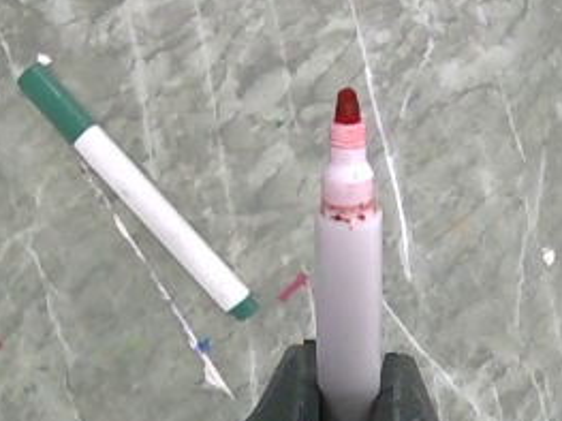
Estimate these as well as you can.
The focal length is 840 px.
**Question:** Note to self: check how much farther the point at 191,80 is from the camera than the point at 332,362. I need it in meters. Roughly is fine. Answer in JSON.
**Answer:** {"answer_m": 0.24}

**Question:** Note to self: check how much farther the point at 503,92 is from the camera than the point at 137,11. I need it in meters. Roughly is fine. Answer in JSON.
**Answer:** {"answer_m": 0.06}

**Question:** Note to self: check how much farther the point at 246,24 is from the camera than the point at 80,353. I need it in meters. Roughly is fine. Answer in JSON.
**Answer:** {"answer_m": 0.06}

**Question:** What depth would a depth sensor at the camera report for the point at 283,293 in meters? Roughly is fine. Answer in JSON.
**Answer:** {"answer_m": 0.35}

